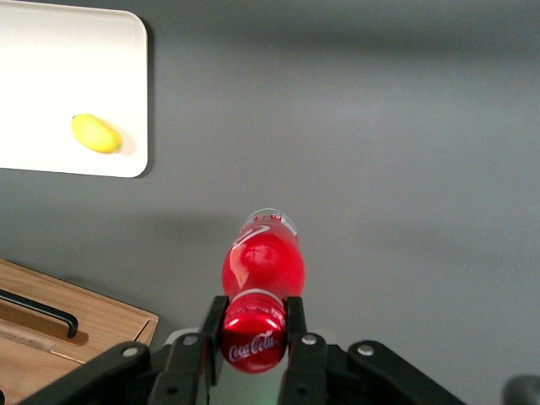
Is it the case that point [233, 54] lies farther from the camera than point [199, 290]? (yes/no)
No.
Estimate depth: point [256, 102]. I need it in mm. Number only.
551
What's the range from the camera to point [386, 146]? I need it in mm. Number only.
569
